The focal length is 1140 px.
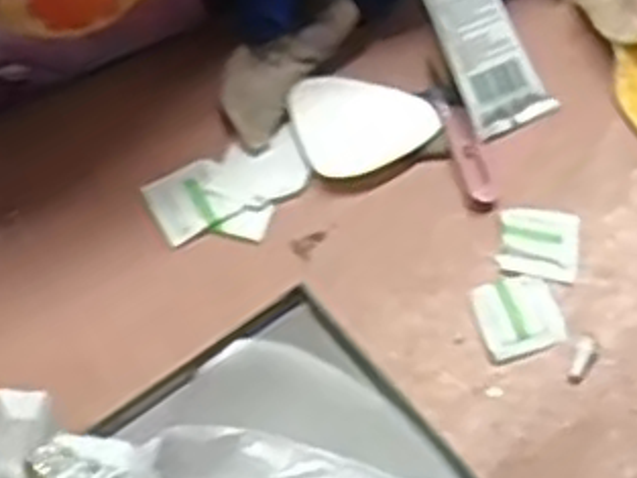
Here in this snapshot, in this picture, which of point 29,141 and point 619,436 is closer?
point 619,436

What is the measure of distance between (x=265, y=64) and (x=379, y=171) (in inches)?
3.61

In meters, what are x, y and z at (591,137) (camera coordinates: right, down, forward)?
(0.160, -0.060, 0.656)

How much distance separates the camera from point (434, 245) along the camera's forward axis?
2.049 feet

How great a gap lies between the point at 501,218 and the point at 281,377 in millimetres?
192

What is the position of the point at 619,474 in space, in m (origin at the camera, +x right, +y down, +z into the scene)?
(0.148, 0.116, 0.549)

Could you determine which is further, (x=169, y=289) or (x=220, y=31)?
(x=220, y=31)

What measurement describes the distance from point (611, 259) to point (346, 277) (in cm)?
14.5

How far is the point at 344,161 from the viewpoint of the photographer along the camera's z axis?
646 mm

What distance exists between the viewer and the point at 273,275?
62.1 cm

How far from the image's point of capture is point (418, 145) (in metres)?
0.65

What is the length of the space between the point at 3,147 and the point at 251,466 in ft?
1.04

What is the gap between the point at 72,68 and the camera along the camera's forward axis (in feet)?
2.21

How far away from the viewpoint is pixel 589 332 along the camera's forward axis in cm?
59.0

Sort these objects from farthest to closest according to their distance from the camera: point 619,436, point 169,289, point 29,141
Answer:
1. point 29,141
2. point 169,289
3. point 619,436

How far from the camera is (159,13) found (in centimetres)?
68.1

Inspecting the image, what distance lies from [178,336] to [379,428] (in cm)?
16.1

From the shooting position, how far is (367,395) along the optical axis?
0.49 meters

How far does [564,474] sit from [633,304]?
0.344 ft

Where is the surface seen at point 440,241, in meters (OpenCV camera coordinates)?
(0.067, 0.001, 0.625)

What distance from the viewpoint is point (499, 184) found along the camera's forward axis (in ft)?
2.10

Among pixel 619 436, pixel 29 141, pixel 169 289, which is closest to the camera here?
pixel 619 436
